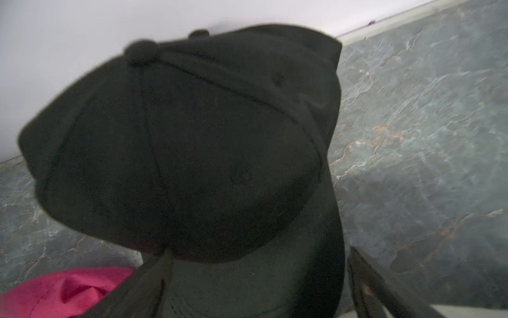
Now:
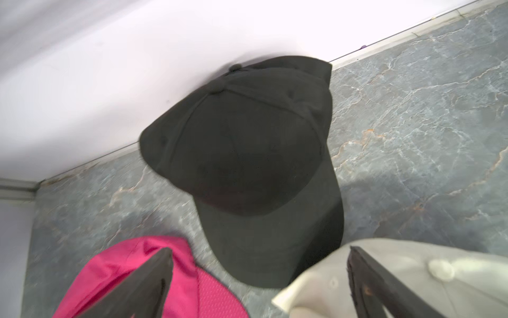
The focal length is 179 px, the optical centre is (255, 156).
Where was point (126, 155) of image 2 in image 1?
hidden
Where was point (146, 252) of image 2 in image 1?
[66, 297]
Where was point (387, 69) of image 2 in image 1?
[405, 49]
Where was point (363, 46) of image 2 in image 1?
[372, 22]
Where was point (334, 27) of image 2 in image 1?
out of view
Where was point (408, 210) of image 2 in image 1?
[434, 236]
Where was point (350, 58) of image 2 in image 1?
[357, 35]
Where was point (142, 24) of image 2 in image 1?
out of view
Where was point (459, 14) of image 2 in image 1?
out of view
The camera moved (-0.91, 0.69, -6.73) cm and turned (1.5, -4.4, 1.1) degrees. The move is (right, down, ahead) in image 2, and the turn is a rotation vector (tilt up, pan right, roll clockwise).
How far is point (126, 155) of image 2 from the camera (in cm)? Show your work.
In image 1: hidden, so can't triangulate
Depth ~ 34.0 cm
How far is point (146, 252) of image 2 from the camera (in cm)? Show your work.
In image 1: (66, 297)
Lens distortion: small, but non-square pixels can throw off triangulation
Depth ~ 24.0 cm
